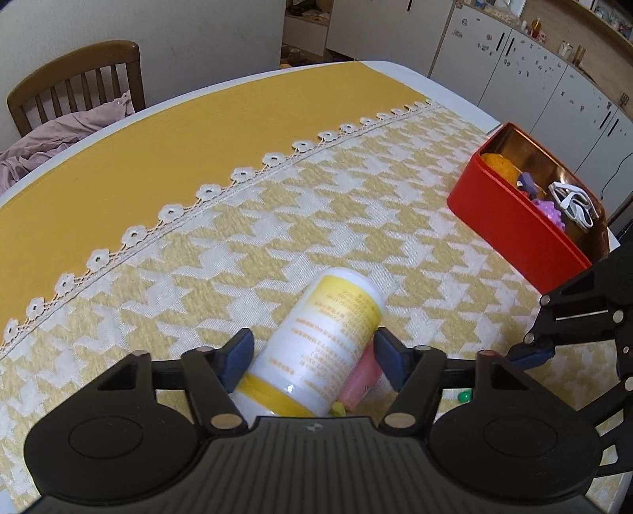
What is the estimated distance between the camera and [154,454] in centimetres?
4.2

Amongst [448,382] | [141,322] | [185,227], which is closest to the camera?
[448,382]

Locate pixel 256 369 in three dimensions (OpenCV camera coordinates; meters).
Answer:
(-0.026, 0.049, 0.129)

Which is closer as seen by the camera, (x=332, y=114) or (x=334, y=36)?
(x=332, y=114)

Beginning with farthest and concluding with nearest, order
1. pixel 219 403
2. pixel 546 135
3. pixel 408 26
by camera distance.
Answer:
pixel 408 26 → pixel 546 135 → pixel 219 403

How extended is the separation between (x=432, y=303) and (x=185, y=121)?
310 millimetres

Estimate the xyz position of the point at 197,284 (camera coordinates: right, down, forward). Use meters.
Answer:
(-0.078, 0.014, 0.187)

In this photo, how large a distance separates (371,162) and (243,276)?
17.6cm

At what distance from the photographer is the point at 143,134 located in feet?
0.874

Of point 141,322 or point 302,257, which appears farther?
point 302,257

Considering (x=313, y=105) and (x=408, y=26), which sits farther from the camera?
(x=408, y=26)

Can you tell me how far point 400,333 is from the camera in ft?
0.621

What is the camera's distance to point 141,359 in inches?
3.43

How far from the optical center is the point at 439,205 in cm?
26.6

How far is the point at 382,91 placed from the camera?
39.4cm

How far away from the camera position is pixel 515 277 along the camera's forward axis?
0.763 ft

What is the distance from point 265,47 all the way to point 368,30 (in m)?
1.353

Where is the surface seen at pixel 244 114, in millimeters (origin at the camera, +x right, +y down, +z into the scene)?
(-79, -171, 302)

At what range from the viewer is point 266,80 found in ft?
1.188

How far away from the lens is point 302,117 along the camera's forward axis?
31.3cm

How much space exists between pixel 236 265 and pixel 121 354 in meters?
0.100

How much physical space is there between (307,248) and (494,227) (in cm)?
17.4

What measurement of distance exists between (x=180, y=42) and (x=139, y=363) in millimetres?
1098
